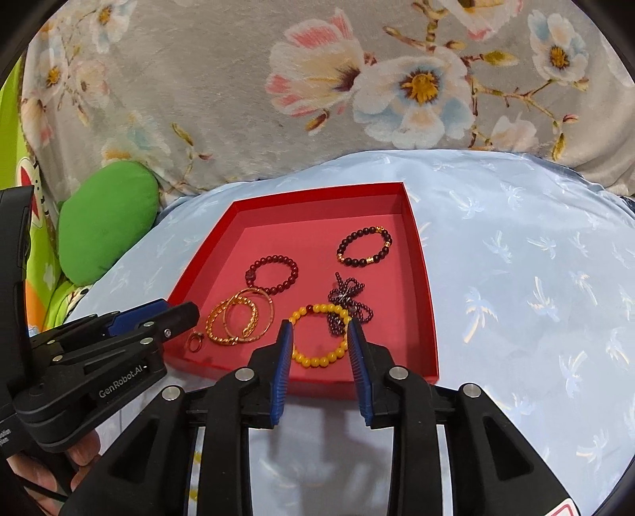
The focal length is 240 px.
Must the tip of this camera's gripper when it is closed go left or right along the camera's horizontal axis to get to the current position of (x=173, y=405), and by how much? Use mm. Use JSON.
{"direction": "left", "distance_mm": 47}

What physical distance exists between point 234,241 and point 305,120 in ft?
0.84

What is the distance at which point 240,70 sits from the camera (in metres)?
0.30

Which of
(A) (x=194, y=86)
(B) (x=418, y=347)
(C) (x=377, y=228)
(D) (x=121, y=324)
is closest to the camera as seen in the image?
(D) (x=121, y=324)

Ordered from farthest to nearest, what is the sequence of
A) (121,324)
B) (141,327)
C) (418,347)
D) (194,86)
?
(194,86)
(418,347)
(121,324)
(141,327)

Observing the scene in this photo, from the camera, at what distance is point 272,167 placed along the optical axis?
1.602ft

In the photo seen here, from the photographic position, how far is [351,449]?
13.6 cm

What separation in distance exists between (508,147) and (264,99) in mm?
485

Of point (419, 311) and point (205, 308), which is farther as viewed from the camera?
point (205, 308)

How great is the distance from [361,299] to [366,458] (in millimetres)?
144

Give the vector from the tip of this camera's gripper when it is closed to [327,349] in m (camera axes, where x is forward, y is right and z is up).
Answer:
(0.071, 0.006, -0.034)

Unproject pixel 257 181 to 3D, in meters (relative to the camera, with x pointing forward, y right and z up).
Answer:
(0.499, -0.134, 0.186)

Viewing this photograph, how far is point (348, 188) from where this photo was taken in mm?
298

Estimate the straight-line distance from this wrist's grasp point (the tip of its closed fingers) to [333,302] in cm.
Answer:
10.4

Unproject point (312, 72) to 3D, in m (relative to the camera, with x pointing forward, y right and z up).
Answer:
(0.310, -0.010, 0.318)

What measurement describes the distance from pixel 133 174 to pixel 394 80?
0.63 metres

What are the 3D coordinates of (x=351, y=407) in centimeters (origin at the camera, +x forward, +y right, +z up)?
(15.9, 2.3, -10.3)

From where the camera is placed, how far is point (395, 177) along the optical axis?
0.33m

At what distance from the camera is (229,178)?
0.51m

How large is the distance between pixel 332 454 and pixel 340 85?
1.561 ft

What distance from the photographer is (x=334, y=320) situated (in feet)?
0.71

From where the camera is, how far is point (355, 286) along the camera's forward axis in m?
0.23

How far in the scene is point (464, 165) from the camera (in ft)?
1.05

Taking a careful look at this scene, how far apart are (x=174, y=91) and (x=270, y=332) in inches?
18.83

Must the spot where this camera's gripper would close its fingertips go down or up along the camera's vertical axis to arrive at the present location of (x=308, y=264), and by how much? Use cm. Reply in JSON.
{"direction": "up", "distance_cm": 3.9}

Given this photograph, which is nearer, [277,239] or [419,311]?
[419,311]

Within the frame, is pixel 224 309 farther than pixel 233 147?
No
